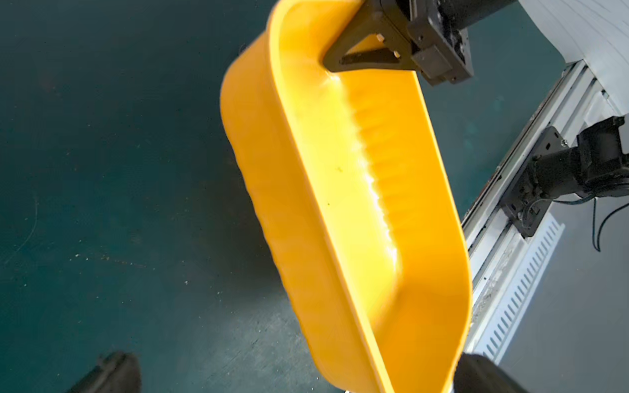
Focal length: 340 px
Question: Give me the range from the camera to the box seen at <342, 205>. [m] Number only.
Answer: 0.283

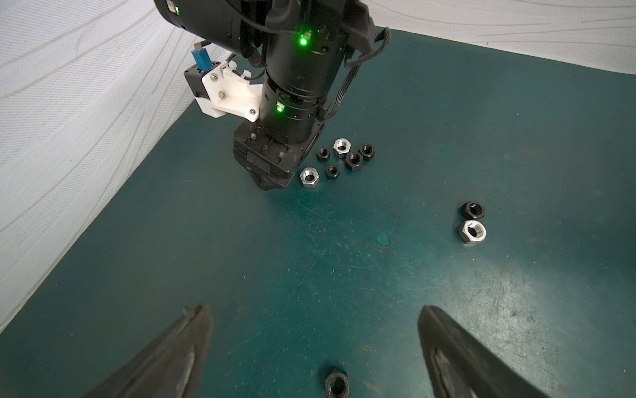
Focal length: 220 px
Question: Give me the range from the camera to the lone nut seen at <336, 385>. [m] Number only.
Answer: 0.220

